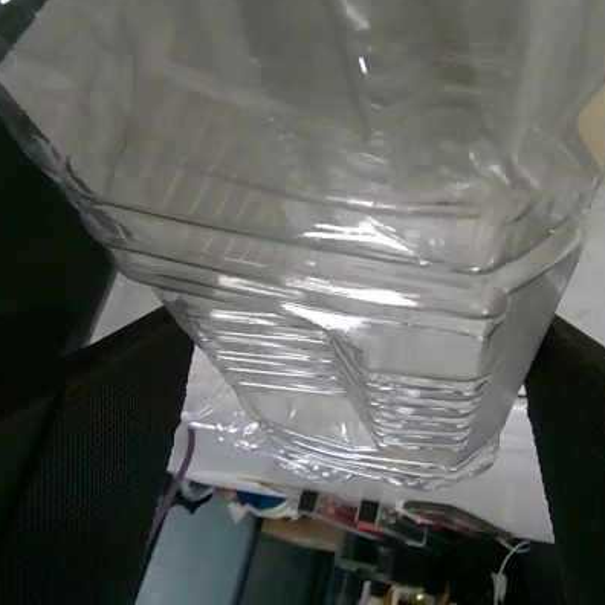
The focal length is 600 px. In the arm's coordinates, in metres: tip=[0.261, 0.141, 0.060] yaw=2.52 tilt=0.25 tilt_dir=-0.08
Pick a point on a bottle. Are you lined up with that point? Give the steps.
Bottle: at (317, 93)
Spot straight below the gripper: (358, 314)
Offset right in the image ≈ -0.009 m
Offset up in the image ≈ 0.060 m
Image right, in the arm's axes = (cos(yaw), sin(yaw)) = (cos(2.52), sin(2.52)) = (-0.813, 0.582)
Image up, in the arm's axes = (-sin(yaw), cos(yaw)) = (-0.582, -0.813)
Move = offset right × image right + offset up × image up = -0.009 × (-0.813, 0.582) + 0.060 × (-0.582, -0.813) = (-0.028, -0.054) m
Goal = tip + move = (0.261, 0.141) + (-0.028, -0.054) = (0.233, 0.087) m
Distance to move = √((-0.028)² + (-0.054)²) = 0.061 m
Lined up (within 0.02 m)? 0.061 ≥ 0.02, so no
